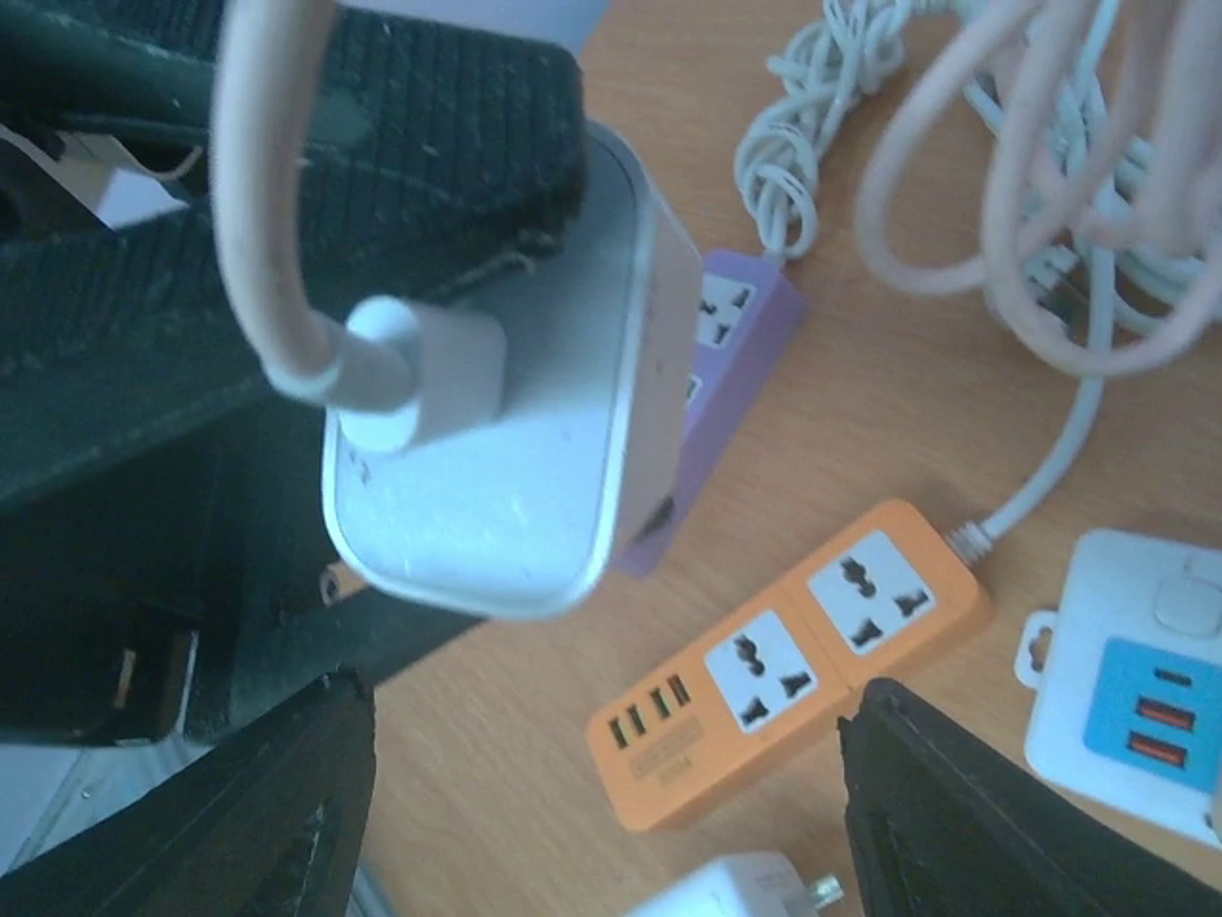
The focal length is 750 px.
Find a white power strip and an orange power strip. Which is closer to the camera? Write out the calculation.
White power strip: pixel (1127, 717), depth: about 21.0 cm
Orange power strip: pixel (884, 597), depth: about 25.9 cm
Depths: 21.0 < 25.9
Closer to the camera: white power strip
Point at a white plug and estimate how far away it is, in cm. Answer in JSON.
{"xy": [739, 883], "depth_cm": 22.9}
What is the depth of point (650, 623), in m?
0.343
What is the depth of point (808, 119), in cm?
36.7
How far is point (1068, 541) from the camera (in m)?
0.261
